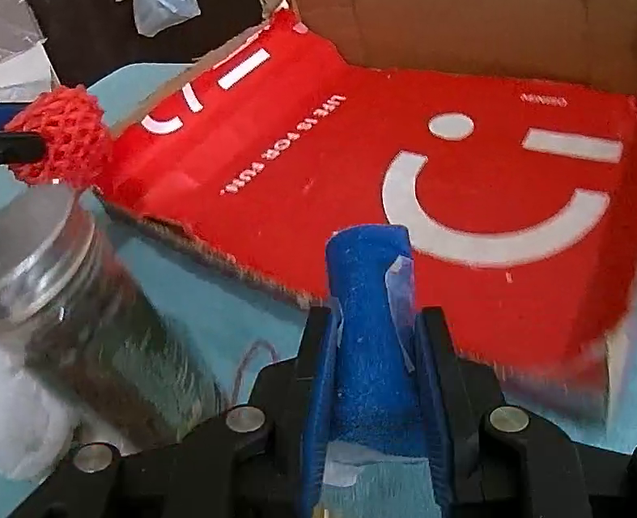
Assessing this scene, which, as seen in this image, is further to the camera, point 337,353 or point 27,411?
point 27,411

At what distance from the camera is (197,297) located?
0.29m

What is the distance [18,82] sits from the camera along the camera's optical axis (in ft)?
3.65

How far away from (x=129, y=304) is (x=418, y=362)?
4.26 inches

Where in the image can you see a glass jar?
(86, 295)

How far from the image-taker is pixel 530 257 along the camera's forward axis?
0.23m

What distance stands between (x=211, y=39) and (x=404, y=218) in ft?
5.20

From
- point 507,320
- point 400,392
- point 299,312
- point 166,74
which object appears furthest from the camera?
point 166,74

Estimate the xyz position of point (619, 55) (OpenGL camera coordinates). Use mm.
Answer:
(209, 138, -281)

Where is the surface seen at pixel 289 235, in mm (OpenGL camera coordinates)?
(-17, 14, -297)

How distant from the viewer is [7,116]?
259 millimetres

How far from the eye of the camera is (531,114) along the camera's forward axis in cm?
31.7

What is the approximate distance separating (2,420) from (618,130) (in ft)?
1.23

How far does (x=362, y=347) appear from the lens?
4.45 inches

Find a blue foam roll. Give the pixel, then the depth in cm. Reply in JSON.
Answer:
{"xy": [369, 320], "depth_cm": 11.9}

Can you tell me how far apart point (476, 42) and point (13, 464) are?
16.23 inches

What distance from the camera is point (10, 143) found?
23.7 centimetres

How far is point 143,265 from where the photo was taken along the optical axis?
328mm

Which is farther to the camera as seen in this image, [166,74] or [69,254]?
[166,74]
